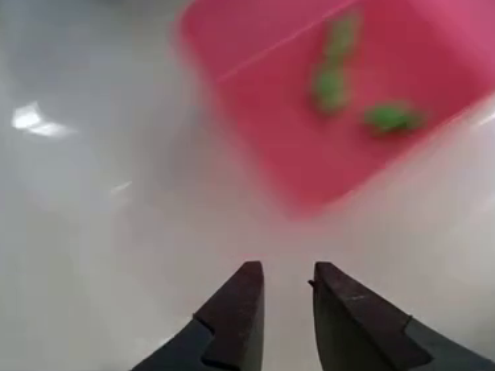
The pink bin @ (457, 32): how far in front of the fingers, along the direction the hand points? I need it in centimetres.
Answer: 21.1cm
Along the gripper's own up/down axis, how far is the pink bin from the gripper's pointing line? I need it in centimetres.
Answer: up: 6.9cm
On which side, left or right, of the fingers is the pink bin?
Answer: right
